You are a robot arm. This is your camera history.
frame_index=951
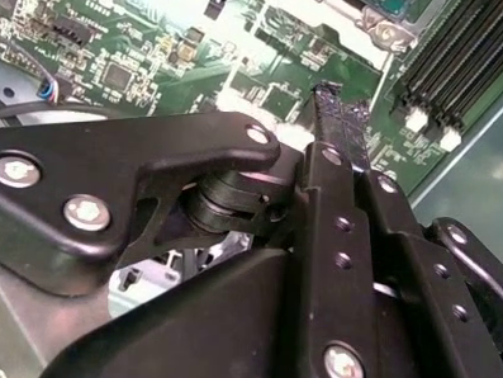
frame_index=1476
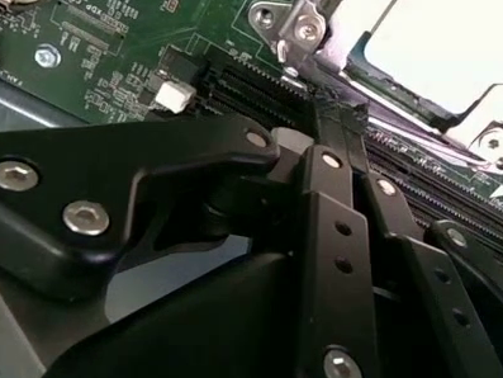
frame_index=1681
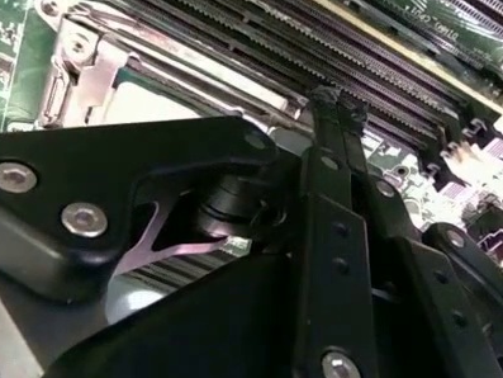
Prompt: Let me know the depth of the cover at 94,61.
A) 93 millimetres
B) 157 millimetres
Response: B

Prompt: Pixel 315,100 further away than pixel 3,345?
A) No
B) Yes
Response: B

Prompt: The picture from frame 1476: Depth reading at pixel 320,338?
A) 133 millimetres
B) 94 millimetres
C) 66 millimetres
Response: C

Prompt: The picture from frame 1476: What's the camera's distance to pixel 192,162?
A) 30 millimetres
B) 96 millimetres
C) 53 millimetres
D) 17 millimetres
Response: B

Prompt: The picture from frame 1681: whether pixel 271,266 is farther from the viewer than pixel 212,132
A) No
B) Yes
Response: A

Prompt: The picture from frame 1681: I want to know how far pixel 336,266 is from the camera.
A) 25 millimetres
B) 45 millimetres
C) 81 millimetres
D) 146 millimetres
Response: C

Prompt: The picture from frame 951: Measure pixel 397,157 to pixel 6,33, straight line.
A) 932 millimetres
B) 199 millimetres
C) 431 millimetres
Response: B

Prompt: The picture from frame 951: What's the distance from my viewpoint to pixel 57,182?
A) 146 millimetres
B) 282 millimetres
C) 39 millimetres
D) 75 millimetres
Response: D

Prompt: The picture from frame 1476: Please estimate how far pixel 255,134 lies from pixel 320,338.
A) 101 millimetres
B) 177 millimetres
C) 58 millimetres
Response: C

